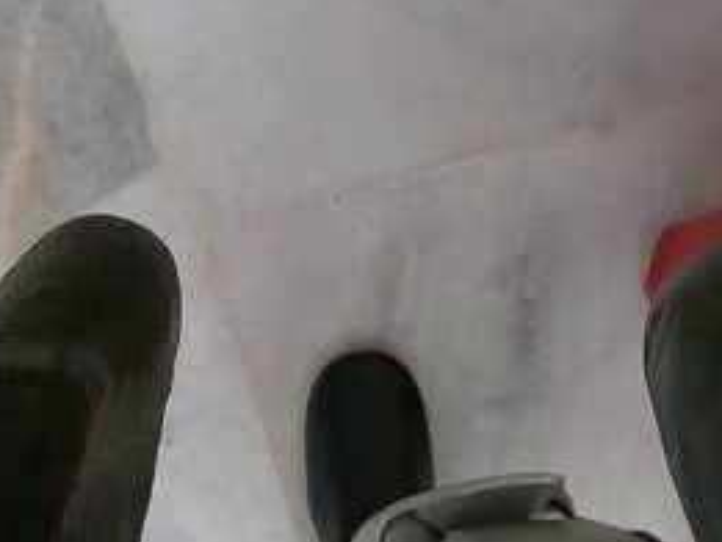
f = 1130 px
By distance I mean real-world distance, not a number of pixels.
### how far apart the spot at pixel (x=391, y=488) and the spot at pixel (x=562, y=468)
roughly 10.9 centimeters

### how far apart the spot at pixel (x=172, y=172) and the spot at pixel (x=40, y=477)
roughly 59.0 centimeters

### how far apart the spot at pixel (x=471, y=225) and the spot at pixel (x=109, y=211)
roughly 20.9 centimeters

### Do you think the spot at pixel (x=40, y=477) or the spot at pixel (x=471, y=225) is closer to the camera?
the spot at pixel (x=40, y=477)

